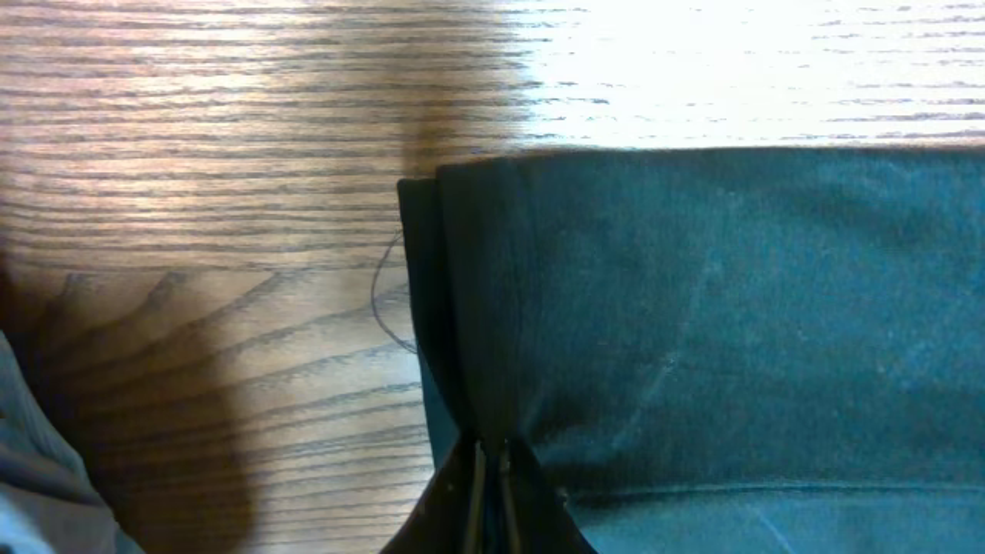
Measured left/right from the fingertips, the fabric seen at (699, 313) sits 0.064 meters right.
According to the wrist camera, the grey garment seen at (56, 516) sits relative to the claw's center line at 0.059 meters down.
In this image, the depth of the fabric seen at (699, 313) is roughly 0.153 meters.
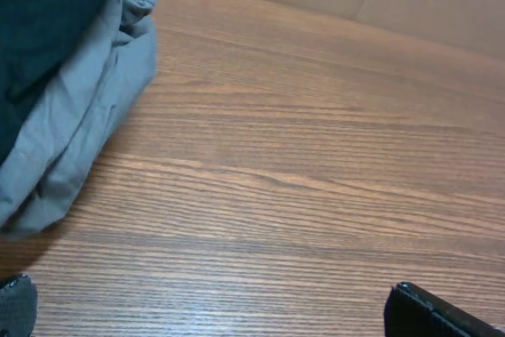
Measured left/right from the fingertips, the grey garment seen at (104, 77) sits 0.062 meters left.
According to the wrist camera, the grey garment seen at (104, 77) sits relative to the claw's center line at 0.023 meters up.
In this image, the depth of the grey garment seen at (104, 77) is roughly 0.214 meters.
